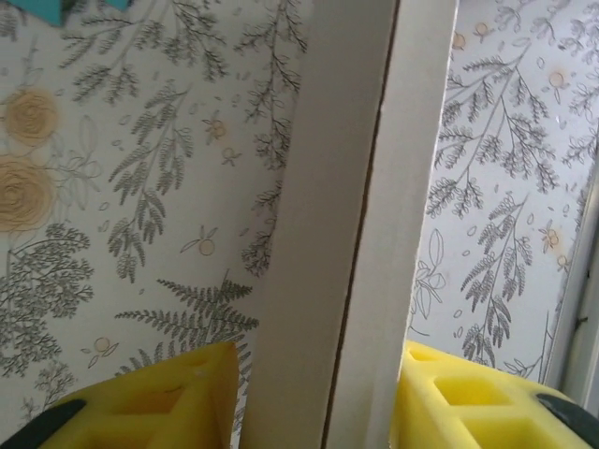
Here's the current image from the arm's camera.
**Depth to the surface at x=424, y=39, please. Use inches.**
approximately 2.9in

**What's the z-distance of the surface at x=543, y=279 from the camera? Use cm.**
approximately 21.1cm

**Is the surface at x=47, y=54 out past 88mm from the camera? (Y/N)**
Y

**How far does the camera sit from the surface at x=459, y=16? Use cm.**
approximately 21.4cm

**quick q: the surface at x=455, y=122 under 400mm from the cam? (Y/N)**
Y

